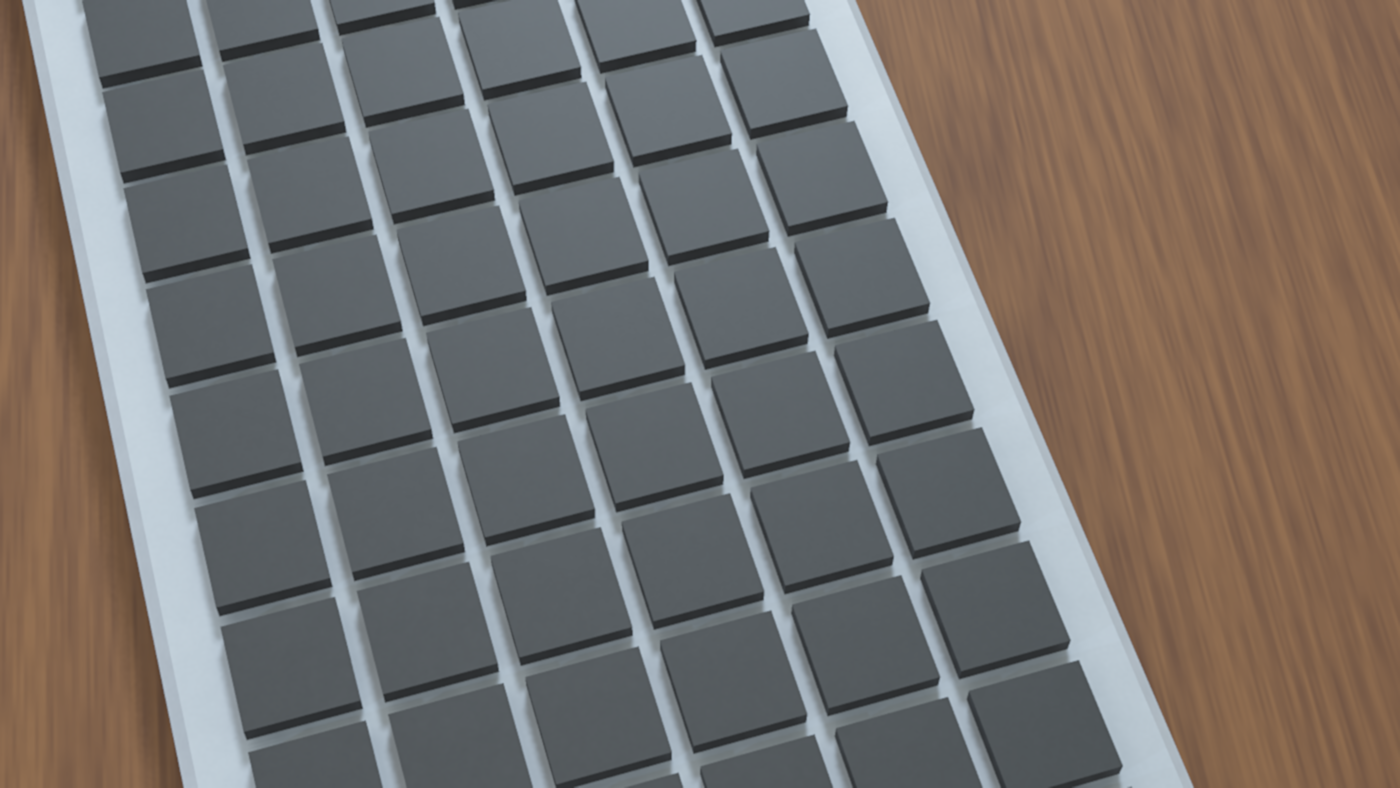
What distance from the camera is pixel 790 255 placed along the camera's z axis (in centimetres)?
35.7

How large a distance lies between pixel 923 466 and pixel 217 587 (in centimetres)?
10.0

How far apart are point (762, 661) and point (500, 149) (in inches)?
3.75

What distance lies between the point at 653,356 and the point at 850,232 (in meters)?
0.037

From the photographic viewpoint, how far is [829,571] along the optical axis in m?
0.327

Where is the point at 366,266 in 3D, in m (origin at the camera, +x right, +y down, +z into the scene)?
(-0.050, -0.019, 0.351)

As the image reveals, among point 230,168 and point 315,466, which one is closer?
point 315,466

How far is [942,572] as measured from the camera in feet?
1.074

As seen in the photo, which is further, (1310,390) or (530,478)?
(1310,390)

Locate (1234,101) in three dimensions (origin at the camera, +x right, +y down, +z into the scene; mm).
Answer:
(89, -49, 391)

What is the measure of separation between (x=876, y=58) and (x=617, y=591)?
0.343 feet

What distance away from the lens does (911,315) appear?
35.1cm

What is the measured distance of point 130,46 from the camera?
1.218 ft

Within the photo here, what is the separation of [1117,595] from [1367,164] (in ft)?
0.300

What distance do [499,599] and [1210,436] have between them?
0.368 ft

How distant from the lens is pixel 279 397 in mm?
340

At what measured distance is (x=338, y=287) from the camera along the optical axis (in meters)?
0.349

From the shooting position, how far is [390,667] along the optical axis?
0.319 m

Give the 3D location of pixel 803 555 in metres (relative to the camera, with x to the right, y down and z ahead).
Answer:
(0.014, 0.023, 0.328)

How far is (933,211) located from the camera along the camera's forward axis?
0.362 m
